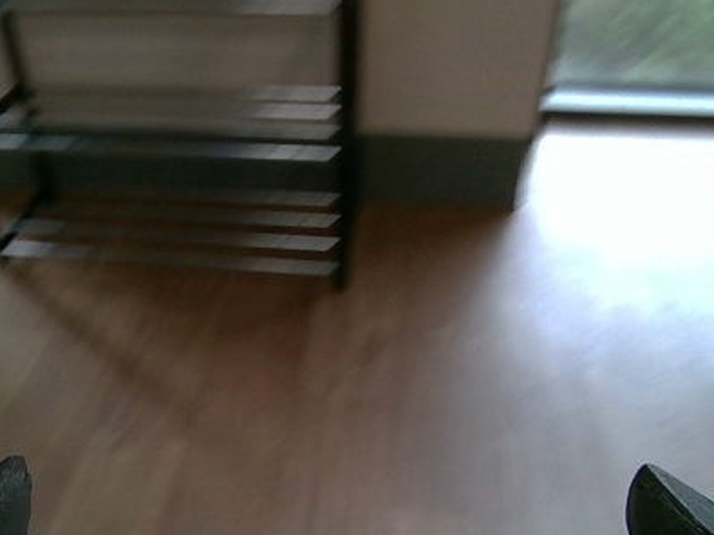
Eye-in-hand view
closer one? the spot at (503,434) / the spot at (17,467) the spot at (17,467)
Distance from camera: which is greater, the spot at (678,190) or the spot at (503,445)? the spot at (678,190)
depth of the spot at (490,268) 100.8 cm
Give the depth of the spot at (521,112) relative to the camera. 103.9 cm
what is distance of the spot at (660,221) to the camera 111.8 cm
What is the direct line distance between the spot at (490,268) and the spot at (660,221)? 29.3 cm
